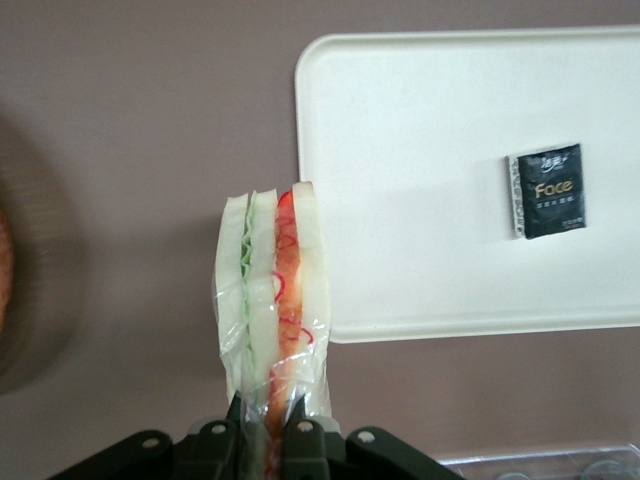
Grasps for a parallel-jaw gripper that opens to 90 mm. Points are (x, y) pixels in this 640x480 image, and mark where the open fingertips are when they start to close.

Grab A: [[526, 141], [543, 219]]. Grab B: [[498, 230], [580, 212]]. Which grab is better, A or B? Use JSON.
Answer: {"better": "B", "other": "finger_hits_object"}

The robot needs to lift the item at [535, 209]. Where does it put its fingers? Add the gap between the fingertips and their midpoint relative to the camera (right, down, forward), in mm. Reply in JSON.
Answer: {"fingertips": [[533, 138], [542, 238]], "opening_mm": 90, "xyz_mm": [191, -49, 342]}

